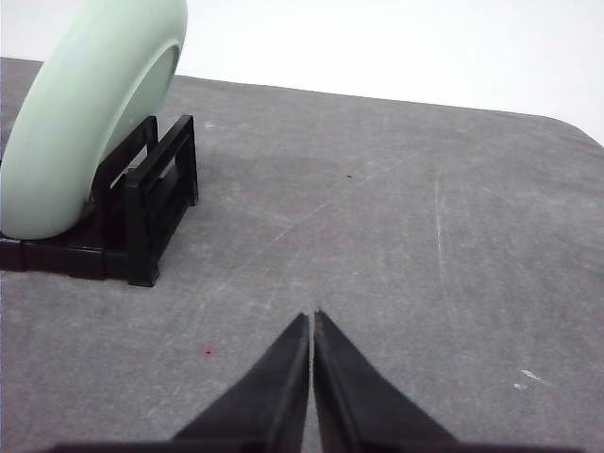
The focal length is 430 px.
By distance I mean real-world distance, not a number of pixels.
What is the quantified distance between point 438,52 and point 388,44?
0.249 ft

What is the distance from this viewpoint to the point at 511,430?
0.745 ft

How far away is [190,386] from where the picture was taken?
0.230 meters

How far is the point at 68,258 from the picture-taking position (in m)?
0.282

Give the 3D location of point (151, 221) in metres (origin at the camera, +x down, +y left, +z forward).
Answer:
(-0.003, 0.103, 0.277)

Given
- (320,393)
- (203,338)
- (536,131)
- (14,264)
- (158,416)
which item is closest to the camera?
(320,393)

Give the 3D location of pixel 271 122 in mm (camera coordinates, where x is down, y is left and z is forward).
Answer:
(-136, 52, 565)

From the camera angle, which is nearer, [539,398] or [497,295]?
[539,398]

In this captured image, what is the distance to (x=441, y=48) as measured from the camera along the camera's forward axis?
25.24 inches

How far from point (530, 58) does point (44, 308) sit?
2.254ft

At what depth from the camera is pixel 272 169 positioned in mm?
451

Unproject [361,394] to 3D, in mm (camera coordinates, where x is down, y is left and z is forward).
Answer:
(32, -10, 81)

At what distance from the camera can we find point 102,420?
20.9 centimetres

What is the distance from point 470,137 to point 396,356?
424mm

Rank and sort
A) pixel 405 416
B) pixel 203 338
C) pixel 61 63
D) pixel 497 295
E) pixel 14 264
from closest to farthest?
pixel 405 416, pixel 61 63, pixel 203 338, pixel 14 264, pixel 497 295

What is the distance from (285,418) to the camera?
0.082 meters

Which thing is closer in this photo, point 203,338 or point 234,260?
point 203,338

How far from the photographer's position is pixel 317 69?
668 millimetres

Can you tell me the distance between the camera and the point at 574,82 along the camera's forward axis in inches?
25.65

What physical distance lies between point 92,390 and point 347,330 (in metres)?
0.148

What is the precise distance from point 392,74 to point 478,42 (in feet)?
0.428

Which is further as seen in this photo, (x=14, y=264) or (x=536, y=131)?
(x=536, y=131)
